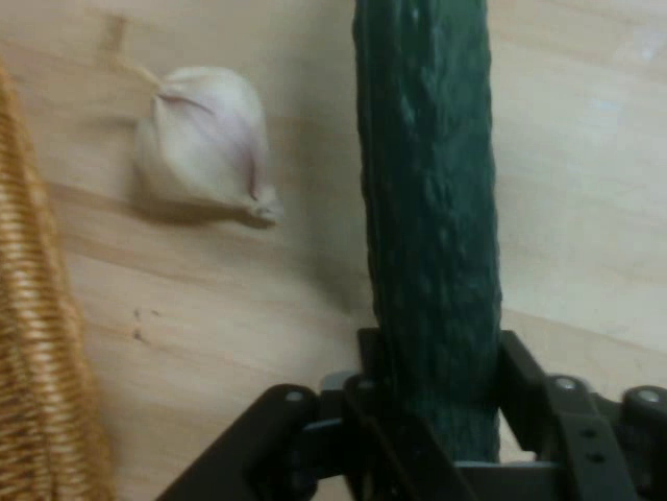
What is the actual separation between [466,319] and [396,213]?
0.031 meters

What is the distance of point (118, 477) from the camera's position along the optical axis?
242mm

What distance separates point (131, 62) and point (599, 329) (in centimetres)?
20.3

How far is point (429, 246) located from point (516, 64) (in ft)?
0.398

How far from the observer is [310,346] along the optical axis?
241 millimetres

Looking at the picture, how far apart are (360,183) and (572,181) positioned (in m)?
0.079

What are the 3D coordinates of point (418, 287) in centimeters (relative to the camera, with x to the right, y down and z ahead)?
(2.0, 0.9, 15.0)

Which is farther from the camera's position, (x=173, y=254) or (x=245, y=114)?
(x=173, y=254)

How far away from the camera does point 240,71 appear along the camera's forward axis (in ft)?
0.787

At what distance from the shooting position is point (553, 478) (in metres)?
0.106

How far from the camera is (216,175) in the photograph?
20.4 centimetres

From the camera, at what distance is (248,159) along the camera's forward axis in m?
0.208

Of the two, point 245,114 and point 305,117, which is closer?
point 245,114

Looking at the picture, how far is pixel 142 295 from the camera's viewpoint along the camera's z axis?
24.2 cm

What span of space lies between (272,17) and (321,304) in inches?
4.34

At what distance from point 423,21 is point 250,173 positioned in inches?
3.63

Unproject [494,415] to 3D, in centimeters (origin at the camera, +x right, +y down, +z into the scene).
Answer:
(4.1, 4.3, 16.3)

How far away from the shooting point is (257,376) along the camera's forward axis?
0.242 meters

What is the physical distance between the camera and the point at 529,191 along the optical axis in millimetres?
237

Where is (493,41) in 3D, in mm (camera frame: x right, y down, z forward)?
(59, -77, 235)
